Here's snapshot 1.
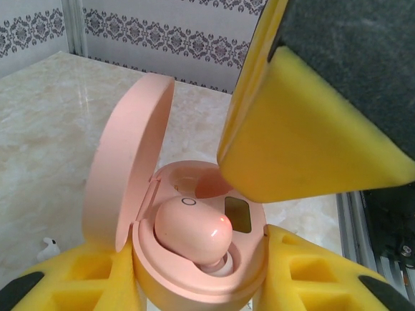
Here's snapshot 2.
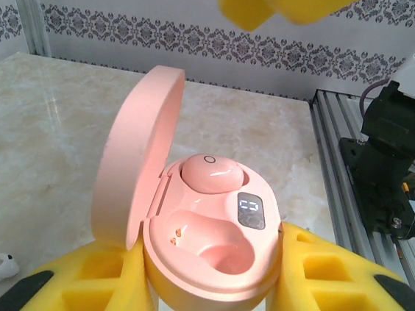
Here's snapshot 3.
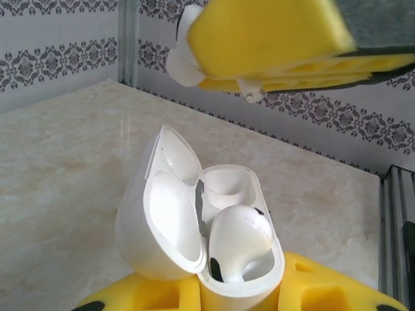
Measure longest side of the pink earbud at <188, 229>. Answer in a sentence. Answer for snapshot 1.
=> That's around 2 centimeters.
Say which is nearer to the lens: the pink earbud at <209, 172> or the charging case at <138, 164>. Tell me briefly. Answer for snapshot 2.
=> The charging case, it seems.
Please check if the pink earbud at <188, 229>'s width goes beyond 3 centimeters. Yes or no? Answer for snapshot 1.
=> No.
